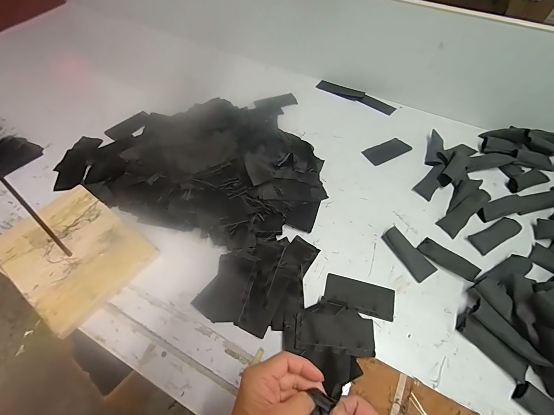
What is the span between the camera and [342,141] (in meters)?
0.74

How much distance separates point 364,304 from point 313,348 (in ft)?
0.41

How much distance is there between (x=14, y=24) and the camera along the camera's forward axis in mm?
1102

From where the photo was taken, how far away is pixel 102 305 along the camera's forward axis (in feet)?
1.57

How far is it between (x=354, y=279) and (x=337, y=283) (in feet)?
0.10

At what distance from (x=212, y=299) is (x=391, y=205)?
16.10 inches

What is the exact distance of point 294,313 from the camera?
0.47m

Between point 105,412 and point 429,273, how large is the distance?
1.13 m

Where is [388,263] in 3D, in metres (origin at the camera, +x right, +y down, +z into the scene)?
(0.206, 0.104, 0.540)

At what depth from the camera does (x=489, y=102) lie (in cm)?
73.4

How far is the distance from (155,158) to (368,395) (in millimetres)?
534

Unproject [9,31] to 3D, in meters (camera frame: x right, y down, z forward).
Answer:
(-0.998, -0.659, 1.086)

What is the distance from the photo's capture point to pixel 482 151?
0.71m

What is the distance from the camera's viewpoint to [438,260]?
1.781 feet

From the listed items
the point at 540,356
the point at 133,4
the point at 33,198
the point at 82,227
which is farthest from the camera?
the point at 133,4

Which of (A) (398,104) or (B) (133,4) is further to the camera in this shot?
(B) (133,4)

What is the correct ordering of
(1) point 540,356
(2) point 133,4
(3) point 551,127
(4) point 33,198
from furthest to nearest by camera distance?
(2) point 133,4 > (3) point 551,127 > (4) point 33,198 > (1) point 540,356

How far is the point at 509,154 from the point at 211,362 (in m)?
0.77

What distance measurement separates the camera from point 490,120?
75.9 cm

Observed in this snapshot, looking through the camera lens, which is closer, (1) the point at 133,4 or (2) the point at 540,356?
(2) the point at 540,356

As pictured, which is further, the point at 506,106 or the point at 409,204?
the point at 506,106

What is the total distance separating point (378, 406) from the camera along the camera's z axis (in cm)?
39.7

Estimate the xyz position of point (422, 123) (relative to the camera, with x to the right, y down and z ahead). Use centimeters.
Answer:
(39.0, -22.4, 78.0)
